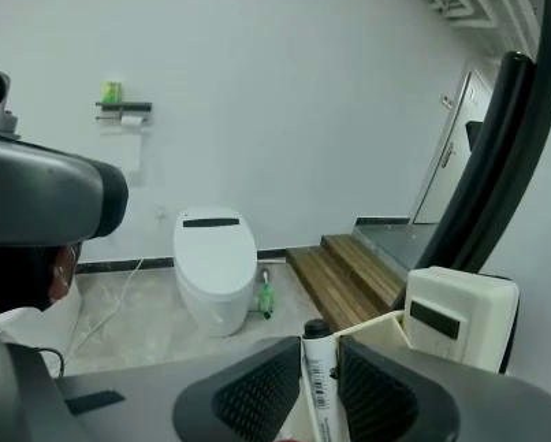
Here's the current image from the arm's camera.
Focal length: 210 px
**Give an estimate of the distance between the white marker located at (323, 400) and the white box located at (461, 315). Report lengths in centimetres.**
~8.4 cm

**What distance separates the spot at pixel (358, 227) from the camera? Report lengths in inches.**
~71.2 in

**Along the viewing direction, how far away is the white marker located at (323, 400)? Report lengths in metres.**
~0.087 m

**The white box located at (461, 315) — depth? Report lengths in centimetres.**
~6.3 cm

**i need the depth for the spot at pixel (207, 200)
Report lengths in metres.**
~1.303 m

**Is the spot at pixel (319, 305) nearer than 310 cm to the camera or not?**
yes

